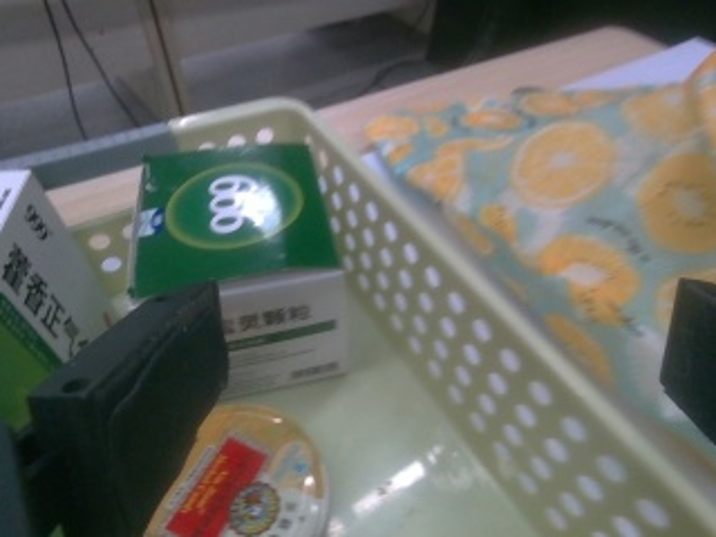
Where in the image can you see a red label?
(245, 479)

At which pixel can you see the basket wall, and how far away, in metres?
(446, 312), 0.192 metres

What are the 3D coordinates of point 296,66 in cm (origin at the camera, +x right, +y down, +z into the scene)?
(-21.9, -73.0, 176.8)

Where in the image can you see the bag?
(645, 191)

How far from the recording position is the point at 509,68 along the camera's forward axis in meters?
0.507

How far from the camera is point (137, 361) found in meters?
0.066

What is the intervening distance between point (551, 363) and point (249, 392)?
0.442 feet

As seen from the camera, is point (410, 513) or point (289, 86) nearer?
point (410, 513)

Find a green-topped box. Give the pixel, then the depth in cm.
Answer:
(227,211), 19.6 cm

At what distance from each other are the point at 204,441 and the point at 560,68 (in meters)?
0.505

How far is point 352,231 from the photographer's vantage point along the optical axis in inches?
9.53

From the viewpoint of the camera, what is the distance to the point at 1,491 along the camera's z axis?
5.0 centimetres

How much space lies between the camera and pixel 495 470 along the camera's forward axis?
0.658ft

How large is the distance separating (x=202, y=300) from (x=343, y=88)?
1.706m

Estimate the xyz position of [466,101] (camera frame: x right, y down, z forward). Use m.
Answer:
(0.095, -0.145, 0.416)

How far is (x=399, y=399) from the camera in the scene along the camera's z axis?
227 millimetres

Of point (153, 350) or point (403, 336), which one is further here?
point (403, 336)

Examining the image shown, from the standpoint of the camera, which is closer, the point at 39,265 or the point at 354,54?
the point at 39,265

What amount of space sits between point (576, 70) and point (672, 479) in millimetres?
486

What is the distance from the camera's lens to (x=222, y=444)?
7.41 inches

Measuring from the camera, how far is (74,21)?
1.153 meters
